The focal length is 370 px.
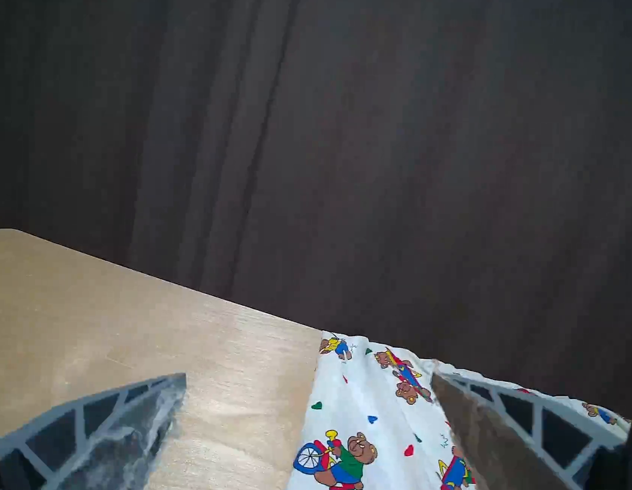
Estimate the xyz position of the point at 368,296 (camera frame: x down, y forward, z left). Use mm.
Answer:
(147, 1056, -154)

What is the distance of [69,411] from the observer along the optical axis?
0.232ft

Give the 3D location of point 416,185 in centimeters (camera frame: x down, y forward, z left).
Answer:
(-16.1, 96.7, -26.6)

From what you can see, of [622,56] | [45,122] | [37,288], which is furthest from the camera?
[45,122]

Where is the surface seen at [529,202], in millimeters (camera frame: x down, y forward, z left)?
(-117, 920, -555)

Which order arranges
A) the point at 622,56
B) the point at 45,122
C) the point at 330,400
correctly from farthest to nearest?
1. the point at 45,122
2. the point at 622,56
3. the point at 330,400

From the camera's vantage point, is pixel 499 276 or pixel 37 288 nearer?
pixel 37 288

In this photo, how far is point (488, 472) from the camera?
78 millimetres

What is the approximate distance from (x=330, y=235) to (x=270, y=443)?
0.816m

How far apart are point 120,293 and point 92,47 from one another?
37.92 inches

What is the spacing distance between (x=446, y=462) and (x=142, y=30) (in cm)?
116.1

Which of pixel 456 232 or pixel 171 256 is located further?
pixel 171 256

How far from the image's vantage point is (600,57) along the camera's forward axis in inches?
31.74

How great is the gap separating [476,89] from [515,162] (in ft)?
0.684

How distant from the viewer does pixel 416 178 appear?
963mm

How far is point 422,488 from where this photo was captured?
222 mm

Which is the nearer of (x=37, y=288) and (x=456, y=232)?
(x=37, y=288)

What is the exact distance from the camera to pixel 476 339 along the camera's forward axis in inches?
40.43

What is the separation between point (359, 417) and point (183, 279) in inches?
36.28

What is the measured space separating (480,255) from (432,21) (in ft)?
2.001

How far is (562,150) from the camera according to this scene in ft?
2.874

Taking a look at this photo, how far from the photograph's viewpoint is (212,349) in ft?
1.038

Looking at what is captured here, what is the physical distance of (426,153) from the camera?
94.5cm
